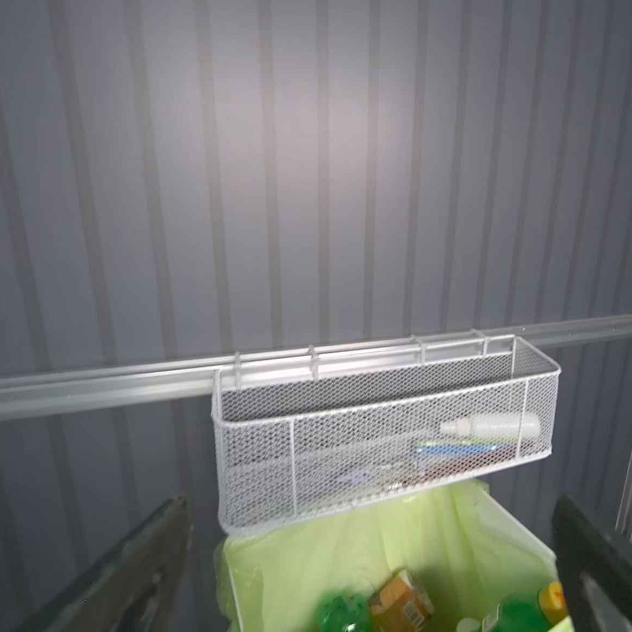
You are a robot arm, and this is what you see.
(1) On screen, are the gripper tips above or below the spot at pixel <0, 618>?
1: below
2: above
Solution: 2
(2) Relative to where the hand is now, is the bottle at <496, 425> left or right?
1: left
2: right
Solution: 2
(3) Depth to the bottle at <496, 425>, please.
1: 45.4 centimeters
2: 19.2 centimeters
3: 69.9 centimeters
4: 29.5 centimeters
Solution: 1
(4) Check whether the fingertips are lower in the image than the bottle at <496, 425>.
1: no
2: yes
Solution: 2
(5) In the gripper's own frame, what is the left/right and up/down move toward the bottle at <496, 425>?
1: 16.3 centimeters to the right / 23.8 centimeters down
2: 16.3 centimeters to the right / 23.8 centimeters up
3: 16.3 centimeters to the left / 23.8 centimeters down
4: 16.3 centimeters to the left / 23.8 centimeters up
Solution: 1
